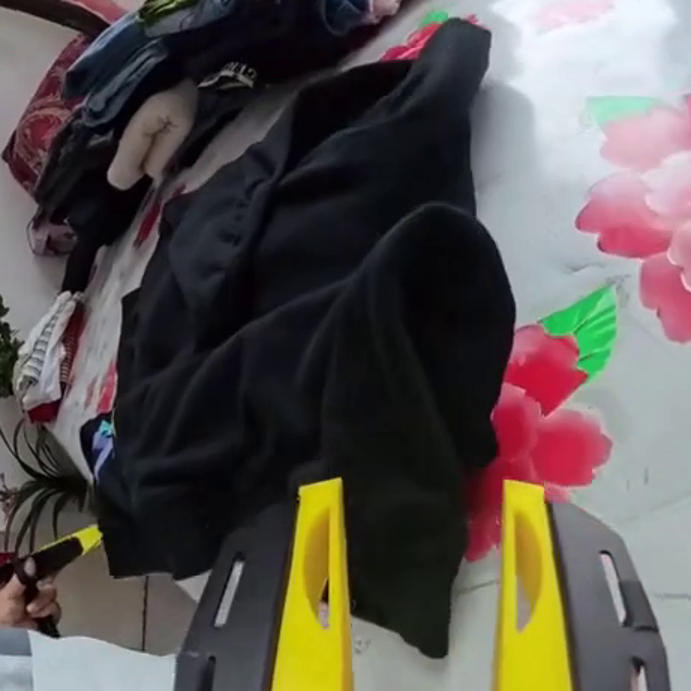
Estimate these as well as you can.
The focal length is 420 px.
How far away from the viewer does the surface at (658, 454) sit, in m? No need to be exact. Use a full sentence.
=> The range from the camera to the surface at (658, 454) is 0.16m.
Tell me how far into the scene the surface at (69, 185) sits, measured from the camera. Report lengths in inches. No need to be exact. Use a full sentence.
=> The depth of the surface at (69, 185) is 44in.
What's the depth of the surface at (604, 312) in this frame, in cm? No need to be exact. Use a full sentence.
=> Relative to the camera, the surface at (604, 312) sits at a depth of 21cm.
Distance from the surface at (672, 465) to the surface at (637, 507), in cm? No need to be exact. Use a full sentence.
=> The segment joining the surface at (637, 507) and the surface at (672, 465) has a length of 3cm.
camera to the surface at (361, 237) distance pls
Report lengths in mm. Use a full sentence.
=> The surface at (361, 237) has a depth from the camera of 314mm.
